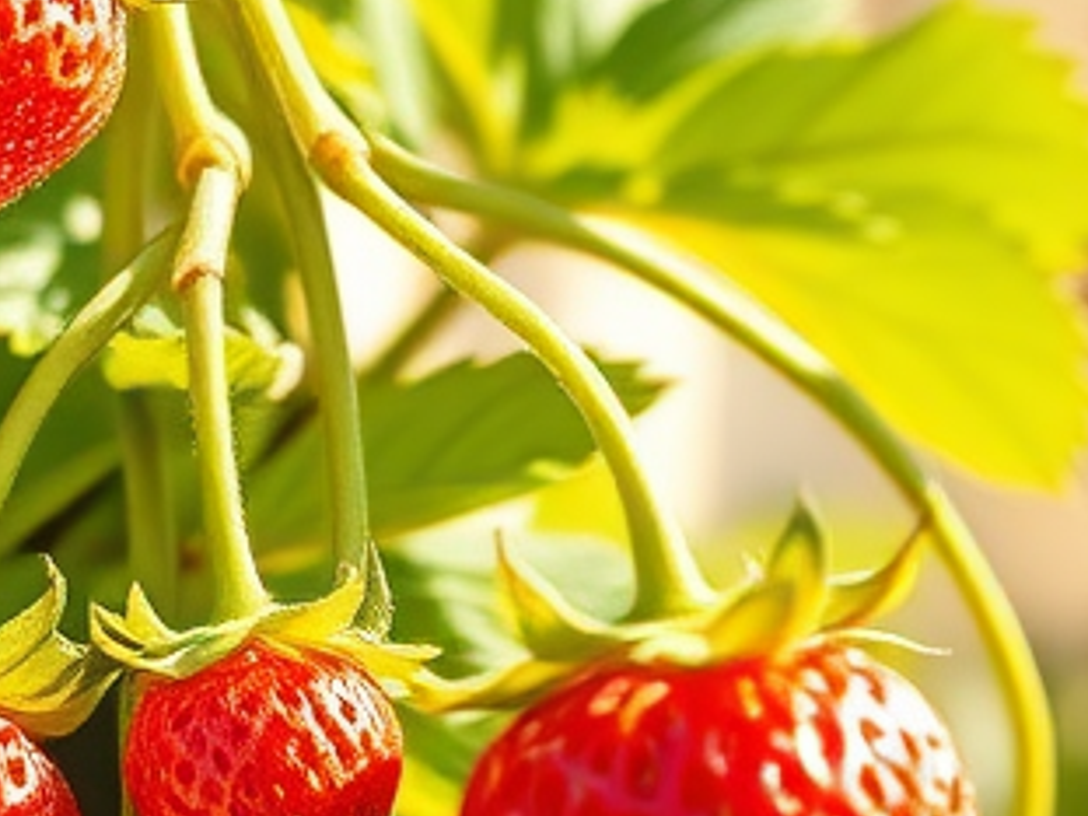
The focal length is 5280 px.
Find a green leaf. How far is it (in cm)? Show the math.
Position in the image: (893, 215)
Edges: (669, 96), (1086, 330)
Span in pixels = sqrt((1086 - 669)^2 + (330 - 96)^2) = 478 px
Real span ≈ 3.8 cm
Depth = focal length * real span / span in pixels = 5280 * 3.8 / 478 = 42.0 cm
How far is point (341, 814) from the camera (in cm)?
29.7
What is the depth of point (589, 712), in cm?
30.2
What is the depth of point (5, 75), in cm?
29.7
